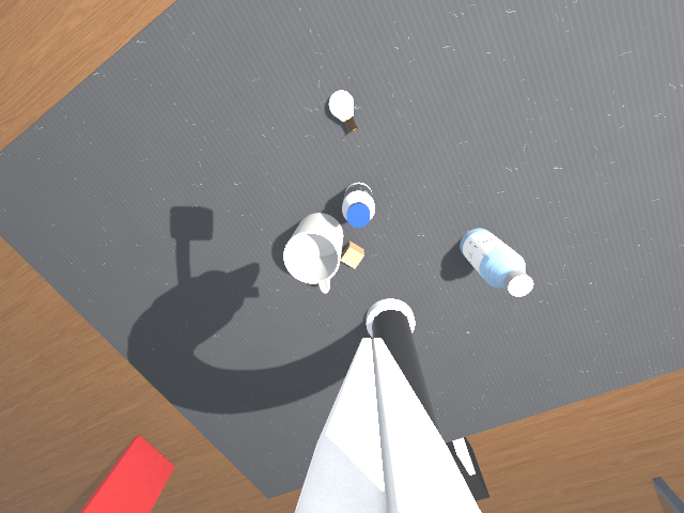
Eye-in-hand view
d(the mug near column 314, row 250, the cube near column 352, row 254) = 7 centimeters
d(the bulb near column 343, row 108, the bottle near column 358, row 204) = 14 centimeters
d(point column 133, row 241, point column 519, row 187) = 66 centimeters
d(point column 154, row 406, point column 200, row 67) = 225 centimeters
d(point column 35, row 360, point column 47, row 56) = 175 centimeters
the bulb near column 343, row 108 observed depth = 41 centimeters
